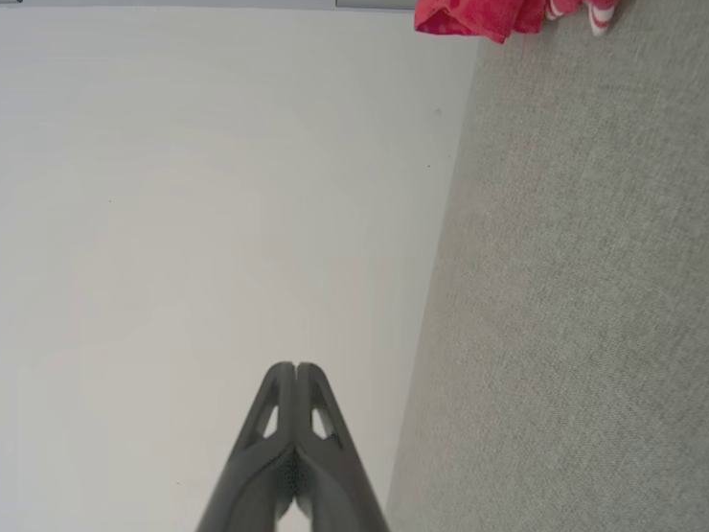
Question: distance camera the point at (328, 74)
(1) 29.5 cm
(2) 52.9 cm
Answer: (2)

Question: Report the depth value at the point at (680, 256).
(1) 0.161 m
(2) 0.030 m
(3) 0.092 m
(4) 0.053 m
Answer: (1)

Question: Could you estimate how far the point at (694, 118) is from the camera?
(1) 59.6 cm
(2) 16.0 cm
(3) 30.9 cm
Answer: (2)

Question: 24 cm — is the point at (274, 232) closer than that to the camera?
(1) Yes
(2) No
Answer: (2)

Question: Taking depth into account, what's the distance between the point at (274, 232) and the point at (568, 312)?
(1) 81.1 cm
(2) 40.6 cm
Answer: (2)

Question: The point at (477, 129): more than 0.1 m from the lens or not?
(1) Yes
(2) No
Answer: (1)

